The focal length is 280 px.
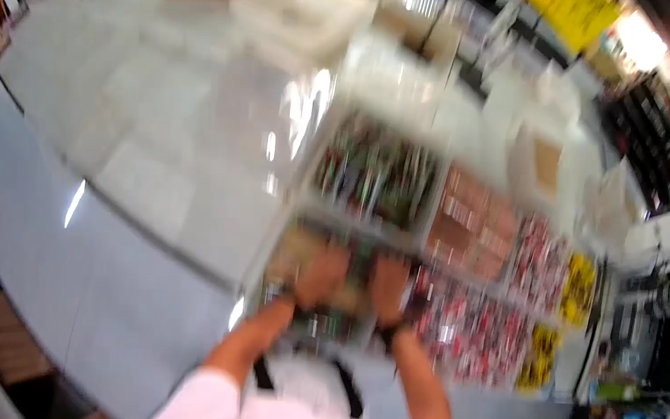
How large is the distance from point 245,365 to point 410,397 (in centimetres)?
27.2

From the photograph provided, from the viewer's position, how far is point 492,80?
0.833m

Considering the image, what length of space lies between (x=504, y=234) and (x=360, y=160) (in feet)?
1.529

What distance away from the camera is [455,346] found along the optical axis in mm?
649

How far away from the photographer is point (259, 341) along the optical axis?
1.207 feet

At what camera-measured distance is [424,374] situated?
37.8 cm

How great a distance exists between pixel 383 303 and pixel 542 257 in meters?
0.534

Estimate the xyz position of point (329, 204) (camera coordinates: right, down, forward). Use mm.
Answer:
(-11, -11, 622)

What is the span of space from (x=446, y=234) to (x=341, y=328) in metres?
0.352

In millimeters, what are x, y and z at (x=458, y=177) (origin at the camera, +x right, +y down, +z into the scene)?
(326, -83, 672)

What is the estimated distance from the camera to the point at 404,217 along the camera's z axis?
0.638m

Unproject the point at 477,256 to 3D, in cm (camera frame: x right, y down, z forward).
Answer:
(38.1, 12.8, 66.3)

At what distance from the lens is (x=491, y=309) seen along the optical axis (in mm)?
691

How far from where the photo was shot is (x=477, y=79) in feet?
2.794

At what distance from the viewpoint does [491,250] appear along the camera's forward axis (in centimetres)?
66.5

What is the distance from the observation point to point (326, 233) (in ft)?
2.311
